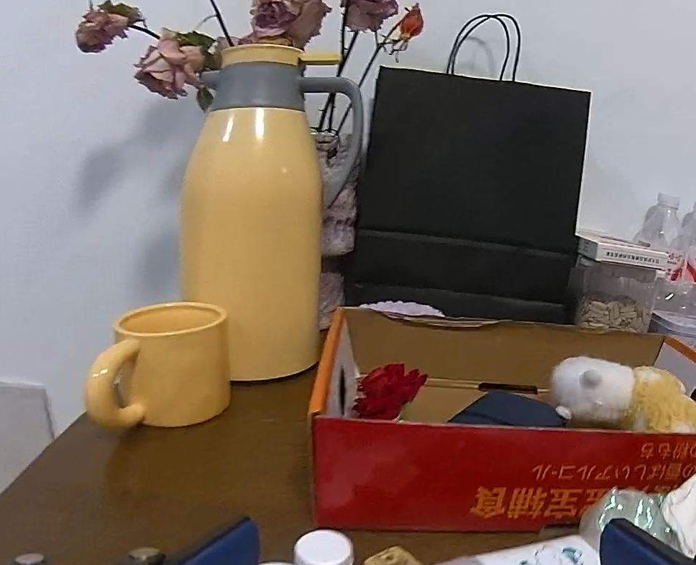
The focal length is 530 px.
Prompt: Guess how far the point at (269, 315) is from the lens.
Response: 472 millimeters

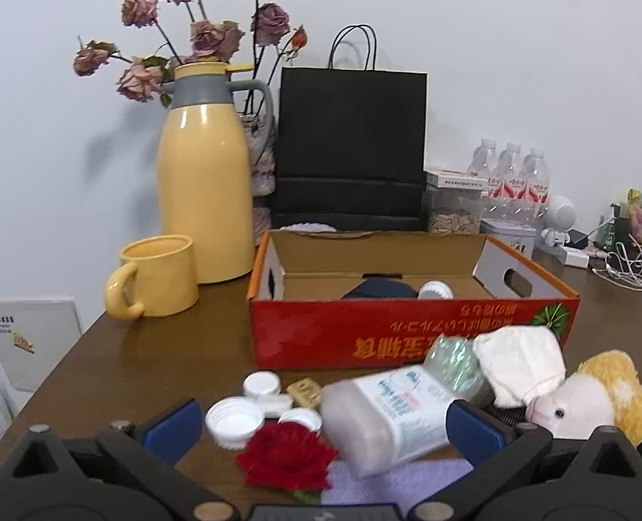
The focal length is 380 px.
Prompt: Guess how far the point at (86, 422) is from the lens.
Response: 241 millimeters

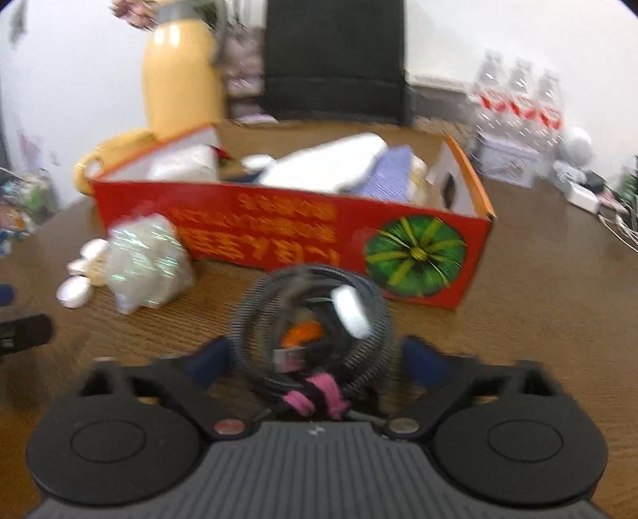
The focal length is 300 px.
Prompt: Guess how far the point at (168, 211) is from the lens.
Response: 197 millimeters

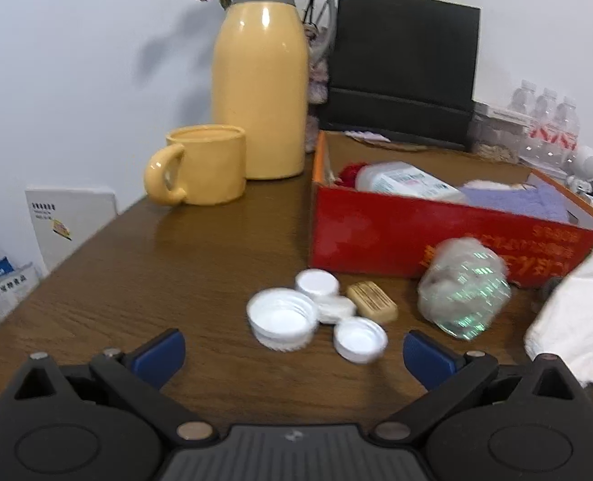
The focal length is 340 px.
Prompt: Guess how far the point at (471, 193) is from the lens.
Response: 329 millimeters

